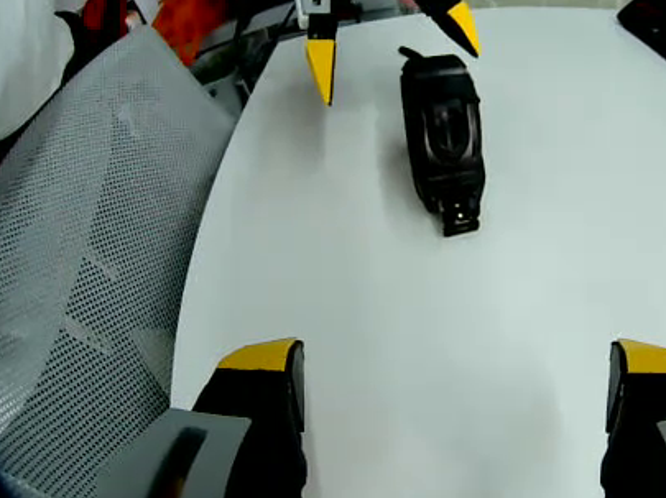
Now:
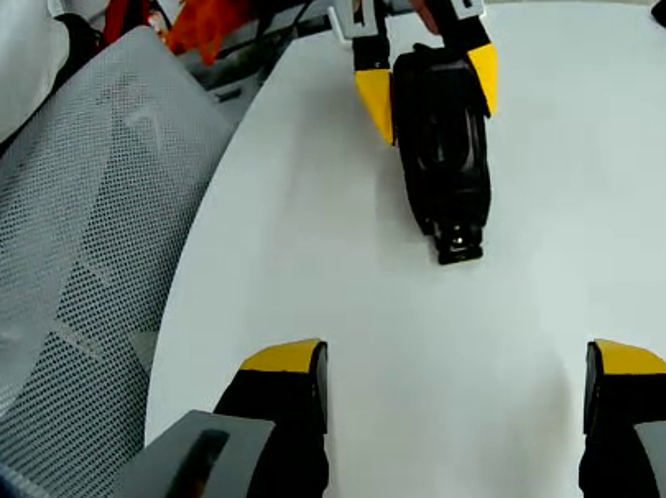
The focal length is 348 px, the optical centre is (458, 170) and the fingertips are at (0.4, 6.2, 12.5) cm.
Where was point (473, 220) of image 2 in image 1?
[471, 197]
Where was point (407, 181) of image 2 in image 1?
[412, 167]
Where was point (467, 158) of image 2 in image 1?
[467, 147]
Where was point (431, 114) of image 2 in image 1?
[441, 111]
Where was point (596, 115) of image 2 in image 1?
[566, 111]
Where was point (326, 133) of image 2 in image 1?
[325, 128]
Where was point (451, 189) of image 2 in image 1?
[452, 172]
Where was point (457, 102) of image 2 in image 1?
[459, 101]
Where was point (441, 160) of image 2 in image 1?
[450, 148]
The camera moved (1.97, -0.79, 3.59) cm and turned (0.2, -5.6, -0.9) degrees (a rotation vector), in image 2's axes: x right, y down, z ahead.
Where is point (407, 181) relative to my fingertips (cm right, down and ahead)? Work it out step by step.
In image 1: (412, 167)
Lens distortion: small
Corrected for the turn = (412, 167) rotated by (-0.2, 5.6, 0.9) degrees = (446, 168)
Parallax in x = 446 − 407 = 39 px
Pixels from centre = 446 − 458 = -12 px
Depth = (focal length × move right − pixels from centre × move ahead) ÷ parallax = (348 × 1.97 − (-12) × 3.59) ÷ 39 = (685.56 − (-43.08)) ÷ 39 = 728.64 ÷ 39 = 18.7 cm
Right of the camera = (x − centre x) × depth ÷ focal length = (407 − 458) × 18.7 ÷ 348 = -2.7 cm
Down from the camera = (y − centre y) × depth ÷ focal length = (181 − 170) × 18.7 ÷ 348 = 0.6 cm
From the fingertips = (right, down, depth) − fingertips = (-2.7, 0.6, 18.7) − (0.4, 6.2, 12.5) = (-3.1, -5.6, 6.2) cm
Between the fingers? no
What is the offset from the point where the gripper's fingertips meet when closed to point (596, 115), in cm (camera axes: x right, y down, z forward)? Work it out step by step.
In image 1: (566, 111)
Lens distortion: small
Corrected for the turn = (566, 111) rotated by (-0.2, 5.6, 0.9) degrees = (605, 112)
Parallax in x = 605 − 596 = 9 px, too small to triangulate
Depth ≈ 27.7 cm
Right of the camera ≈ 11.7 cm
Down from the camera ≈ -4.6 cm
From the fingertips = (right, down, depth) − fingertips = (11.7, -4.6, 27.7) − (0.4, 6.2, 12.5) = (11.3, -10.8, 15.2) cm
Between the fingers? no
